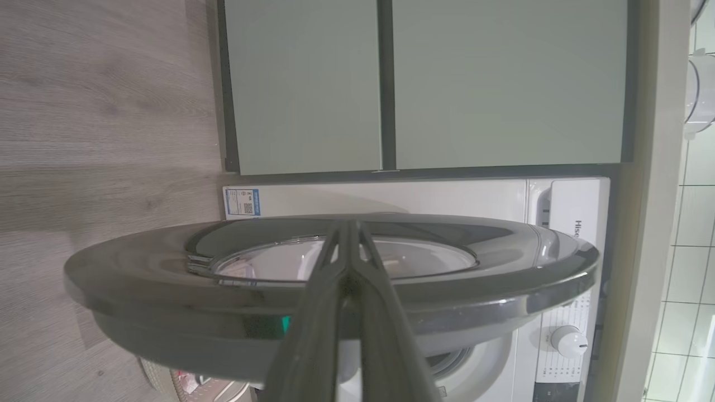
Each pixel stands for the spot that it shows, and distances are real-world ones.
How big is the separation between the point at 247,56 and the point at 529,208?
726mm

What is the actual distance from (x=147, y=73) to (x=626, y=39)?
0.927 m

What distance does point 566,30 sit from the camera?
1.457 ft

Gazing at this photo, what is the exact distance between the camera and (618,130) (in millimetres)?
442

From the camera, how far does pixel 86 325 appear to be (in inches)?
18.67

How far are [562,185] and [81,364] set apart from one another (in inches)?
36.65

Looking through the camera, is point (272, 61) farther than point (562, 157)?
Yes

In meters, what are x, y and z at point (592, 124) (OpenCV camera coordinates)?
(0.403, -0.151, 0.454)

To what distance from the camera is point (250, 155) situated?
711mm

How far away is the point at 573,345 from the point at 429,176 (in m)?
0.422

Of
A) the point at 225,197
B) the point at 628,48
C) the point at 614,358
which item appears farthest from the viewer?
the point at 225,197

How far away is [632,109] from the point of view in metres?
0.432

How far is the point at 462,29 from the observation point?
502mm

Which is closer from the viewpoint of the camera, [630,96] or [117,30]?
[630,96]

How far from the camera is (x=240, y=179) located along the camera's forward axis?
748 mm

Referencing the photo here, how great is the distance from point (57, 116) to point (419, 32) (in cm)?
67.4

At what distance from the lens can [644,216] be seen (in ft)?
1.410

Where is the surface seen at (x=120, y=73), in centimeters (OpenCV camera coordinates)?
(-48.8, -28.3, 53.5)

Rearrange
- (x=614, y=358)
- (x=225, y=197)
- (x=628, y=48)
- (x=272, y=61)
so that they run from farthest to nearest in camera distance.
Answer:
(x=225, y=197)
(x=272, y=61)
(x=614, y=358)
(x=628, y=48)

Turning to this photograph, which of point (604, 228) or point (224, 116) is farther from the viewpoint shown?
point (224, 116)

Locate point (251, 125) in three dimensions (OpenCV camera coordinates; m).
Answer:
(-0.274, -0.221, 0.696)

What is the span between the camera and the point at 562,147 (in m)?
0.474

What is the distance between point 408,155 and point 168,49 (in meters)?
0.628
